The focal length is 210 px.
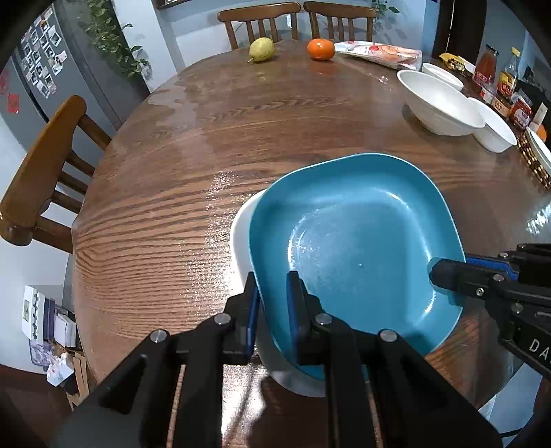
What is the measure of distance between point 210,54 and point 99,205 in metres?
1.370

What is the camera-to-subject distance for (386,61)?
0.311m

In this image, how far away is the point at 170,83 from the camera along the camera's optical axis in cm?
38.9

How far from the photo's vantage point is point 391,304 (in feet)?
0.370

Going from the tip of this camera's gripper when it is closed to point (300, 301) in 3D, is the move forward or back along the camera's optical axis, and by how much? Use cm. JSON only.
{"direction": "back", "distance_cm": 4.0}

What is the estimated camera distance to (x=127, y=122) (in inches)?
12.93

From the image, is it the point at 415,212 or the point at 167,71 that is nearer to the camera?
the point at 415,212

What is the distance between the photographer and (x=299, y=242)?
137 millimetres

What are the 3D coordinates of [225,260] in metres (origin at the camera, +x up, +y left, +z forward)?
(-0.028, 0.041, 0.165)

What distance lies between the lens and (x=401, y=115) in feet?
0.781

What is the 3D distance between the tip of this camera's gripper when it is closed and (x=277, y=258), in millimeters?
14

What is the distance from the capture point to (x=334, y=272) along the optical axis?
12.8 centimetres

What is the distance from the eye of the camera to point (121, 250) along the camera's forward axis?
18.1cm

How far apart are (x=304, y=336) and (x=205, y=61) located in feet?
2.170

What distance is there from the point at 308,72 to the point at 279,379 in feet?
1.436

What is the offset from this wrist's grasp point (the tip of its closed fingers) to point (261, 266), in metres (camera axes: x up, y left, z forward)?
(0.010, 0.009, -0.008)

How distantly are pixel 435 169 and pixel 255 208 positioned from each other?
0.214 metres

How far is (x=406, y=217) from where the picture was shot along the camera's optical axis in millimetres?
129

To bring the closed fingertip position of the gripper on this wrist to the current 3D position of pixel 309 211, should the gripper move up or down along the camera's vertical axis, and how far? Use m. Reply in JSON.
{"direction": "up", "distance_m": 0.045}

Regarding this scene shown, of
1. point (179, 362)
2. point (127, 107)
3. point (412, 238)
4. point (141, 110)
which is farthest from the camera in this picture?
point (127, 107)

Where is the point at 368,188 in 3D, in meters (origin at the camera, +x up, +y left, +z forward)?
(0.026, -0.066, 0.140)

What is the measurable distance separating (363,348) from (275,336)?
57mm

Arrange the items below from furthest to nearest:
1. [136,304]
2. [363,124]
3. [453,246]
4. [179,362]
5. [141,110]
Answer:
[141,110] > [363,124] > [136,304] > [453,246] > [179,362]

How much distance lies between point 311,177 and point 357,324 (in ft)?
0.329

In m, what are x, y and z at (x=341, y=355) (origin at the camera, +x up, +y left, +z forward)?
(-0.043, -0.021, 0.058)

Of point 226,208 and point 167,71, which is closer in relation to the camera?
point 226,208

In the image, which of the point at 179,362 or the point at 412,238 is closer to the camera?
the point at 179,362
